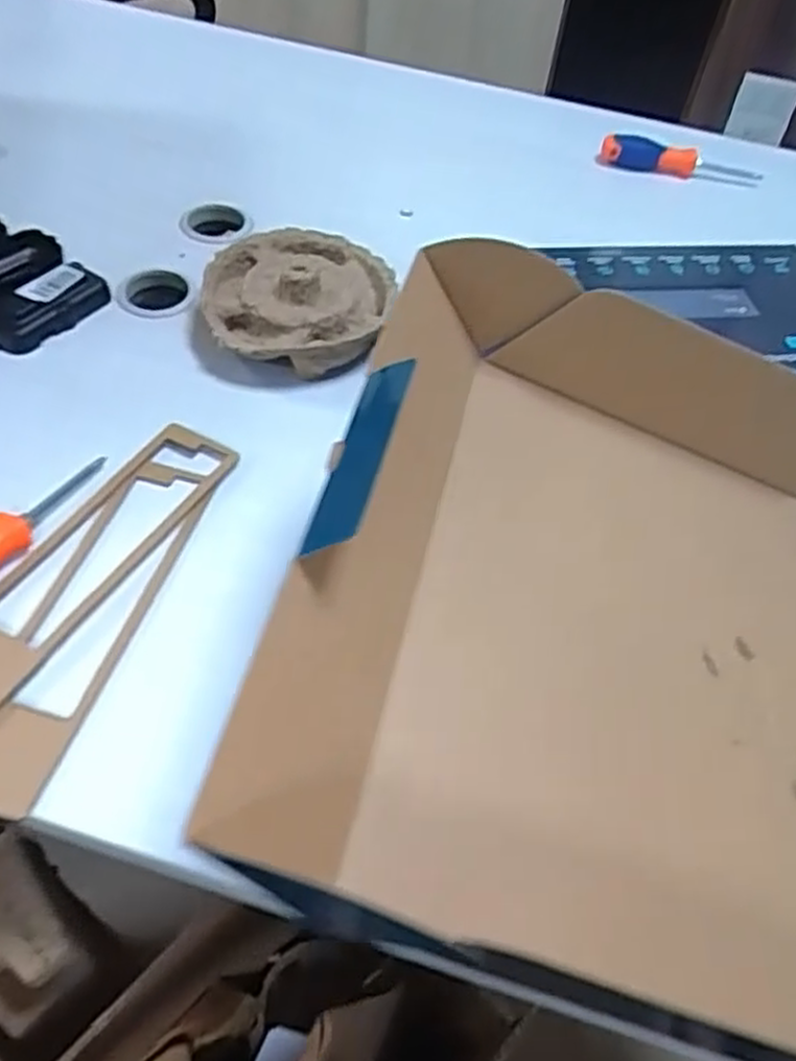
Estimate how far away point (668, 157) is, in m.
0.921
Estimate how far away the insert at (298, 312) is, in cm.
70.0
